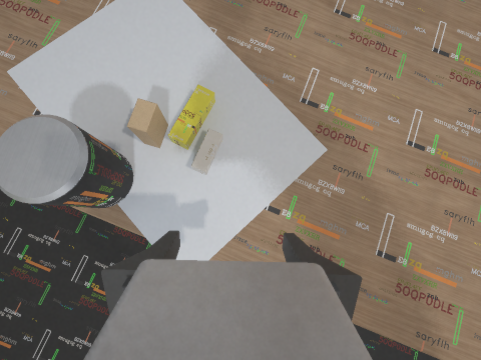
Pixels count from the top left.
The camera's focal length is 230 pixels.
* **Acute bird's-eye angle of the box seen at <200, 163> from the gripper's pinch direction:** 68°
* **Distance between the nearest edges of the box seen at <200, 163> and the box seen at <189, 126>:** 14 mm
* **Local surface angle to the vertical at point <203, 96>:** 89°
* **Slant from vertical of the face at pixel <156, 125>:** 0°
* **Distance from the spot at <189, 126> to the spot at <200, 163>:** 47 mm
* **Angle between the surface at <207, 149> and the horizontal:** 1°
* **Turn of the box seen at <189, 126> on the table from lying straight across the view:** 63°
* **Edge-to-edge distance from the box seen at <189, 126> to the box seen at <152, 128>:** 12 mm
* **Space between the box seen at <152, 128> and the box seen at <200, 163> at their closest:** 50 mm
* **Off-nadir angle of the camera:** 11°
